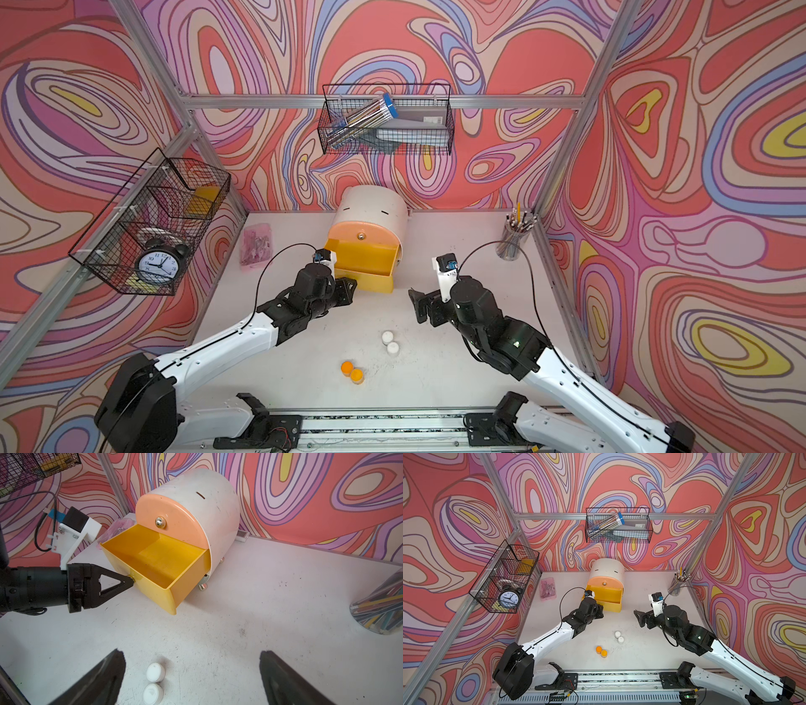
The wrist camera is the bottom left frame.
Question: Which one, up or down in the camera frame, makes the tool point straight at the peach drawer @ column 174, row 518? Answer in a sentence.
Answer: Camera frame says up.

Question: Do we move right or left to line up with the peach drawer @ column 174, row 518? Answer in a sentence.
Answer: That's left.

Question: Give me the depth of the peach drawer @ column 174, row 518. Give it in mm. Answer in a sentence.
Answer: It's about 290 millimeters away.

